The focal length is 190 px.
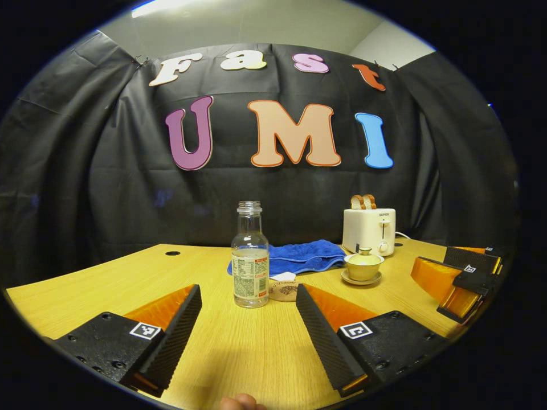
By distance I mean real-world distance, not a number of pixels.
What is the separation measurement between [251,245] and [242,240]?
0.053 ft

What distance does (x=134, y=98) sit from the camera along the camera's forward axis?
0.580 metres

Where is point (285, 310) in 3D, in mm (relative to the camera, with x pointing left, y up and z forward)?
(-27, -199, 259)

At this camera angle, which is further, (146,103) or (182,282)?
(146,103)

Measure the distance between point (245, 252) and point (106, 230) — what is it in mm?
752

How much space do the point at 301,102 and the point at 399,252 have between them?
2.471ft

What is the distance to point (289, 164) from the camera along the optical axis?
0.662 meters

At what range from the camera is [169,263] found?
1.491 feet

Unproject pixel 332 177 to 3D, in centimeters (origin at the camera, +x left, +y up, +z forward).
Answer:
(-23.2, 11.9, 67.9)

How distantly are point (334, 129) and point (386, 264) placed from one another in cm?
59.4

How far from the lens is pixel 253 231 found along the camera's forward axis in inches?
10.61

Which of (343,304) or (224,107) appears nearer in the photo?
(343,304)

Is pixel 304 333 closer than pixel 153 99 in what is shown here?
Yes

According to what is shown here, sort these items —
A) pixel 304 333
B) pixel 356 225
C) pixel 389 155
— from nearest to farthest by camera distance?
pixel 304 333
pixel 356 225
pixel 389 155

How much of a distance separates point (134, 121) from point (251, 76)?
2.002 ft

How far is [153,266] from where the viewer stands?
417mm

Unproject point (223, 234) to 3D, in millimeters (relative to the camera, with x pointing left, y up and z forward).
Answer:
(196, -134, 683)

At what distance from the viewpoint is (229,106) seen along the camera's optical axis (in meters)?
0.634

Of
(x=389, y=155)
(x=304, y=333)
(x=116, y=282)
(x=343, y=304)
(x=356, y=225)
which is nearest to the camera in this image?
(x=343, y=304)

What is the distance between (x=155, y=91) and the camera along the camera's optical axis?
0.606 meters

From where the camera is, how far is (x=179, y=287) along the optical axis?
31.6 cm

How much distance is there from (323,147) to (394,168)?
36.4 cm

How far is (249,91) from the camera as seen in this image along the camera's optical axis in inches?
25.25
